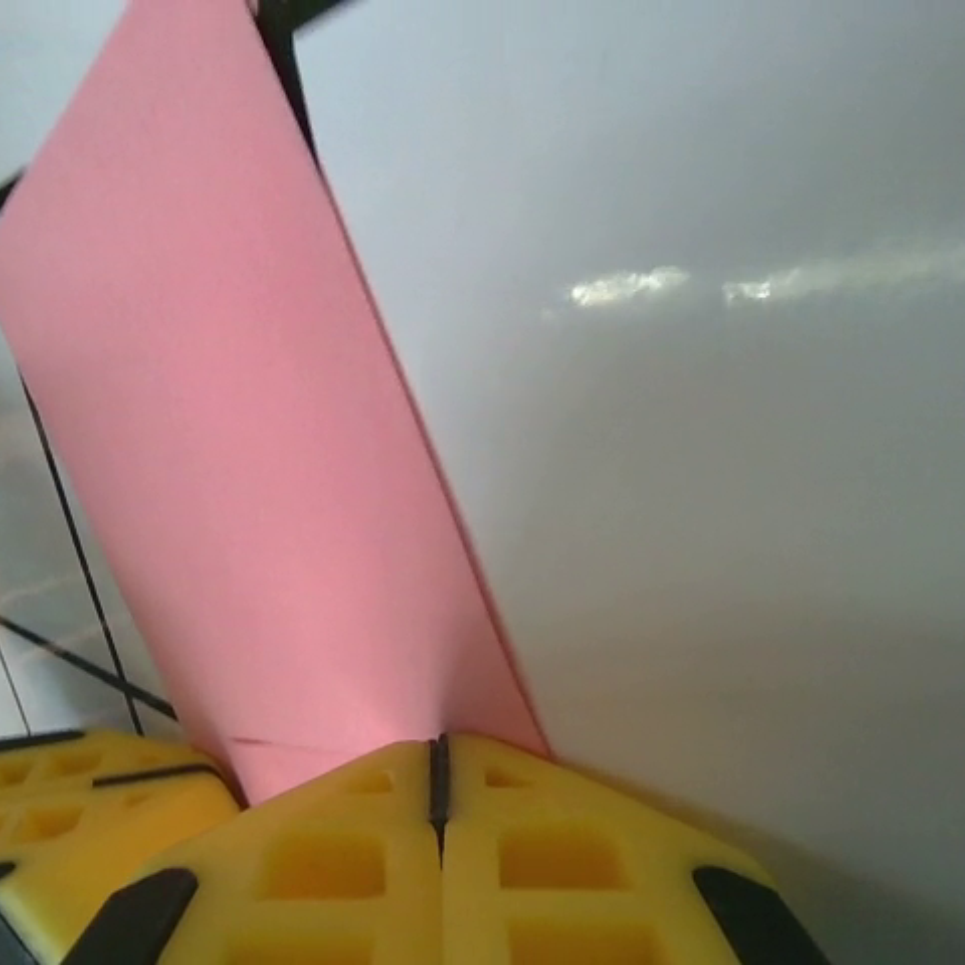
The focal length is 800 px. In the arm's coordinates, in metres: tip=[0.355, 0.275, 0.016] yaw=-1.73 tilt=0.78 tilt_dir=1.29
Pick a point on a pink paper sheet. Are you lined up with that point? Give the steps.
Pink paper sheet: at (171, 280)
Going straight down, the gripper lands at: (464, 766)
Gap right in the picture ~ -0.049 m
Gap up in the picture ~ 0.055 m
Picture right, in the arm's axes = (cos(yaw), sin(yaw)) = (cos(-1.73), sin(-1.73)) = (-0.159, -0.987)
Picture up, in the arm's axes = (-sin(yaw), cos(yaw)) = (0.987, -0.159)
Move = gap right * picture right + gap up * picture up = -0.049 * (-0.159, -0.987) + 0.055 * (0.987, -0.159) = (0.062, 0.040) m
Target = tip + move = (0.355, 0.275) + (0.062, 0.040) = (0.417, 0.315) m
Length of the move = sqrt(0.062**2 + 0.040**2) = 0.074 m
Lined up (within 0.02 m)? 0.074 >= 0.02, so no
